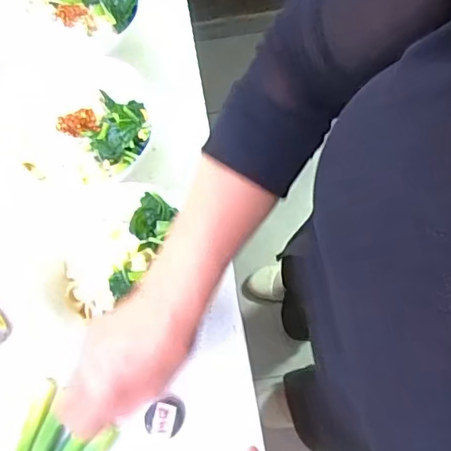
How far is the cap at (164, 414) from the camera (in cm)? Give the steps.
Opposite edges: (166, 396), (166, 438)
Physical size ~ 4.4 cm
Size in pixels = 438 - 396 = 42 px
Focal length ~ 510 px
Depth = focal length * physical size / size in pixels = 510 * 4.4 / 42 = 53.4 cm
